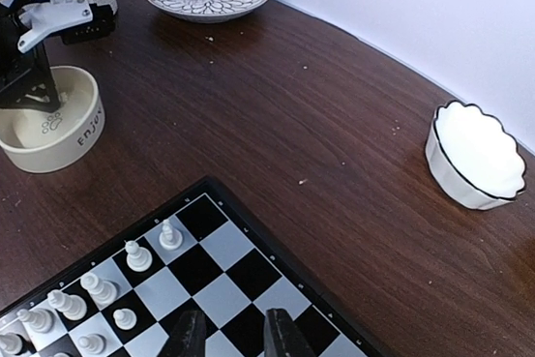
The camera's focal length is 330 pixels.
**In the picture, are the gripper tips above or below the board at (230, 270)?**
Below

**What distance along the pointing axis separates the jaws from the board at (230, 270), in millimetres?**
119 mm

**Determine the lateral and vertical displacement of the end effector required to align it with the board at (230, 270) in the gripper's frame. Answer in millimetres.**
Left: 2 mm, down: 93 mm

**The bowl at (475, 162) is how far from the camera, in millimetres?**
323 mm

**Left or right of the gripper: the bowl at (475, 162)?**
Right

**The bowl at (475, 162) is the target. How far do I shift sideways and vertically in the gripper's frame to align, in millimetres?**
Right: 296 mm, down: 57 mm

